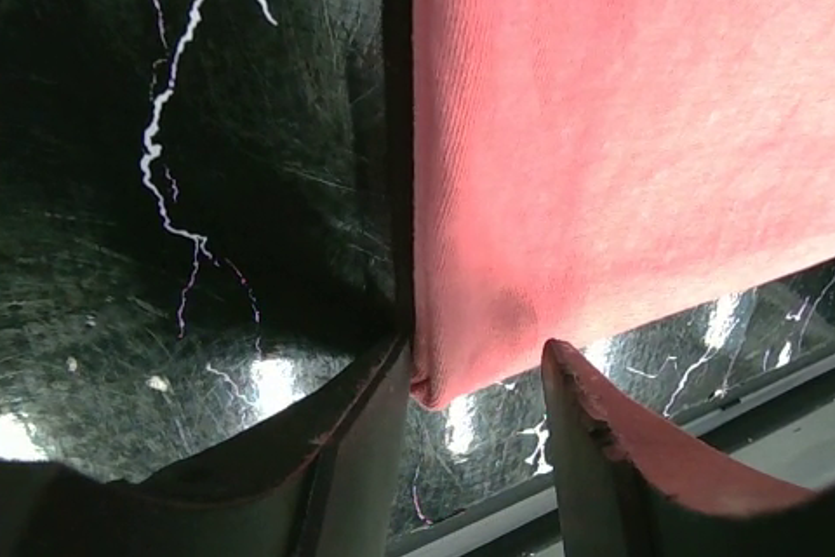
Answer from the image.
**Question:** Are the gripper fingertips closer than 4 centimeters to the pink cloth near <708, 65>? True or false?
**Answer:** false

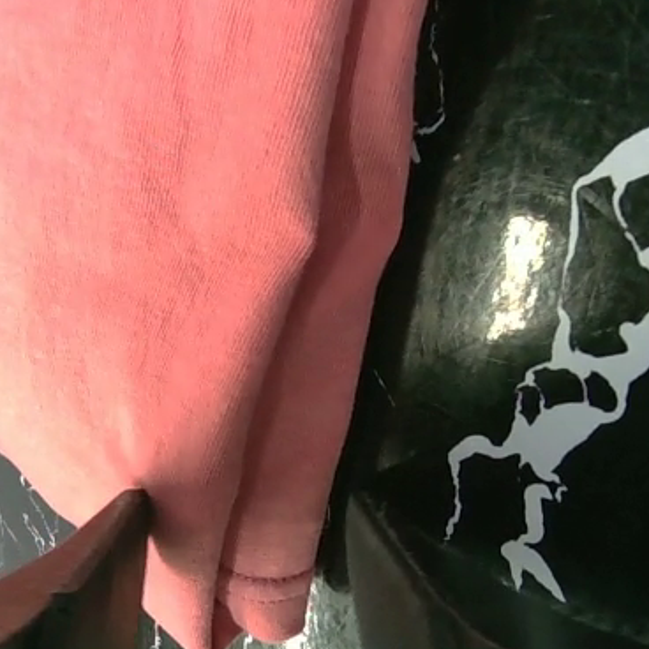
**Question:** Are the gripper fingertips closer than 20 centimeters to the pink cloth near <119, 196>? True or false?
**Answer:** true

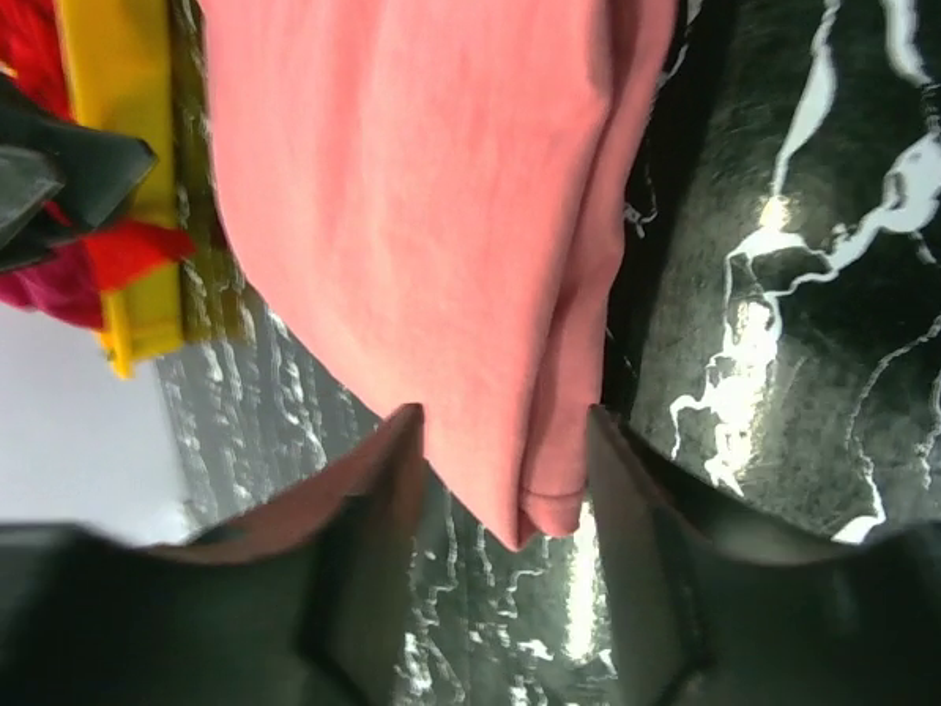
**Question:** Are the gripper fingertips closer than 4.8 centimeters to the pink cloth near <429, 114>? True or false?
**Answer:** false

